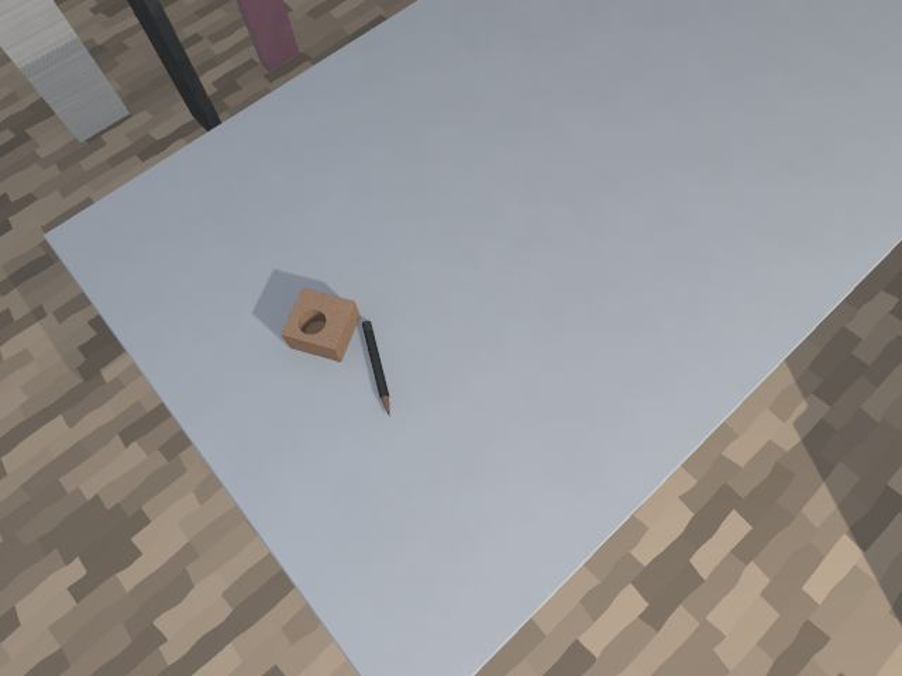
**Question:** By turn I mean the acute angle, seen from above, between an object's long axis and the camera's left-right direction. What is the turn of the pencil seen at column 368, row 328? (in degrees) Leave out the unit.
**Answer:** 74

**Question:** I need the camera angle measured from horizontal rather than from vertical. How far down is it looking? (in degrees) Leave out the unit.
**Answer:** 65

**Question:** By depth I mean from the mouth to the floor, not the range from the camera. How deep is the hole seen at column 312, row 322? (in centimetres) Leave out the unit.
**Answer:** 3

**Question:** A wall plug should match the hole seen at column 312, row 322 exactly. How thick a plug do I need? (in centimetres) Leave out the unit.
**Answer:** 3

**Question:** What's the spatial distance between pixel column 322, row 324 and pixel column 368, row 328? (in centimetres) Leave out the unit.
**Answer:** 5

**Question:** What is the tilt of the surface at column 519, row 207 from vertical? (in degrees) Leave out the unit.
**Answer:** 90

